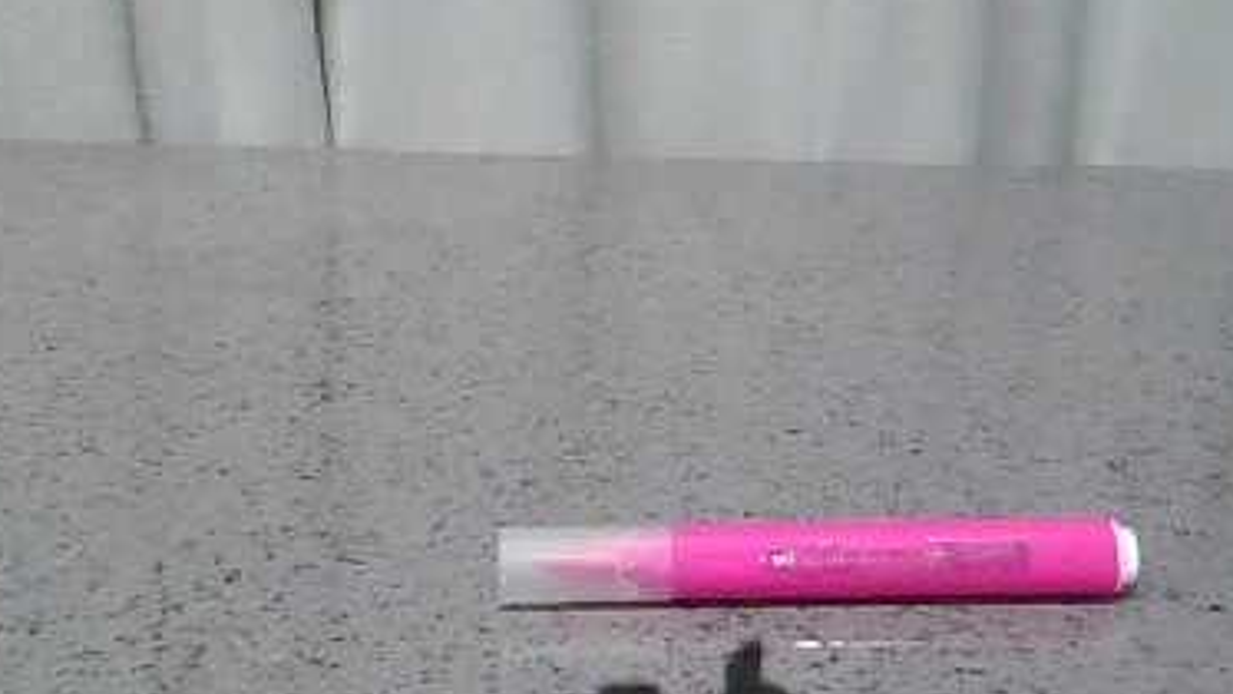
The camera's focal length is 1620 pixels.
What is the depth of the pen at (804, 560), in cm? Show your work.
Actual size ≈ 13.0 cm
Edges: (500, 566), (1138, 555)
Size in the image = √((1138 − 500)² + (566 − 555)²) = 638 px
Depth = focal length × actual size / size in the image = 1620 × 13.0 / 638 = 33.0 cm
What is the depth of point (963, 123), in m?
0.671
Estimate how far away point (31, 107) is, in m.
0.637
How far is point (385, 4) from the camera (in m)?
0.630
